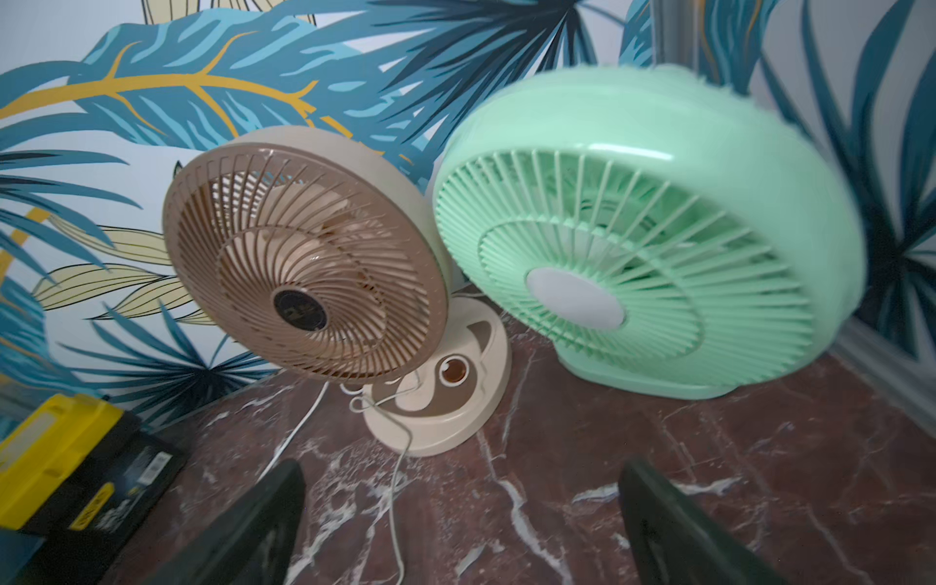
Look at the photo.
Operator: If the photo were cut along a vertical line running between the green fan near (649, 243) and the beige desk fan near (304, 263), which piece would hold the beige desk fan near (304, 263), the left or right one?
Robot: Left.
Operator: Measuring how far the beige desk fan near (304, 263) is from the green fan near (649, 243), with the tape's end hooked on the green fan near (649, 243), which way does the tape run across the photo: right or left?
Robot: Left.
